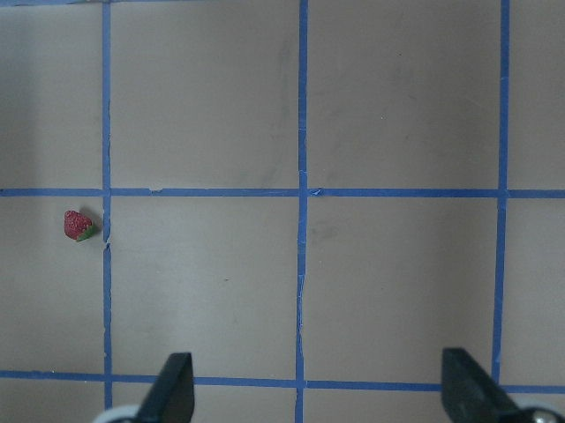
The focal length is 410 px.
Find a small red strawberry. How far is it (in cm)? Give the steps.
Pixel: (79, 226)
Edge pixels: (72, 238), (83, 216)
Apparent size = sqrt((83 - 72)**2 + (238 - 216)**2) = 25 px
True size ~ 2.9 cm
Distance = focal length * true size / apparent size = 410 * 2.9 / 25 = 47.6 cm
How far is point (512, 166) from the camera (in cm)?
48.6
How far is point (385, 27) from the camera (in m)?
0.486
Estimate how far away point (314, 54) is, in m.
0.491
